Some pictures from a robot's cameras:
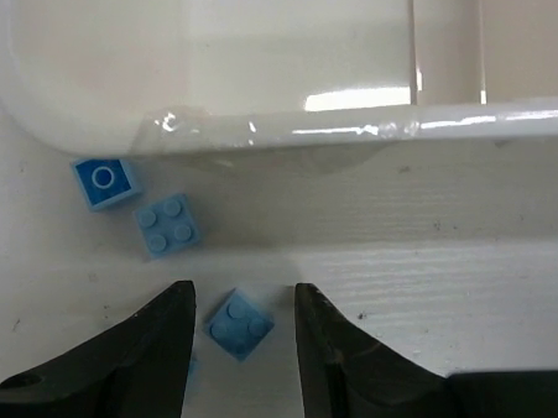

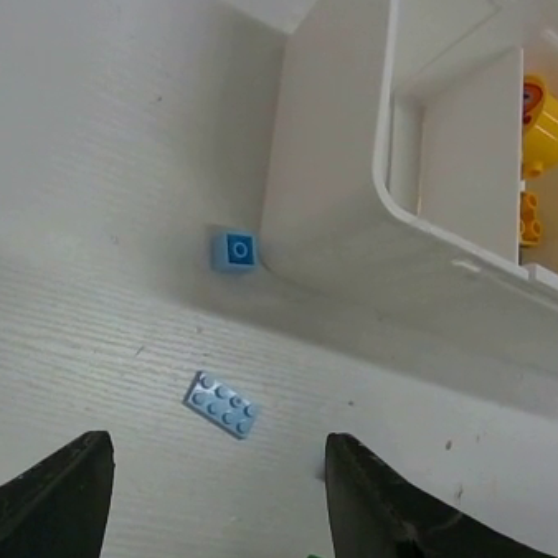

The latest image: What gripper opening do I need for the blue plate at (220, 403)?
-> 0.017m
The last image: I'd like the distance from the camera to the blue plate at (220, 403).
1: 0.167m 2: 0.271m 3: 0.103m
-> 2
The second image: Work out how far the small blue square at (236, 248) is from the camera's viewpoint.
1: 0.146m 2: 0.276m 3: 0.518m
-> 2
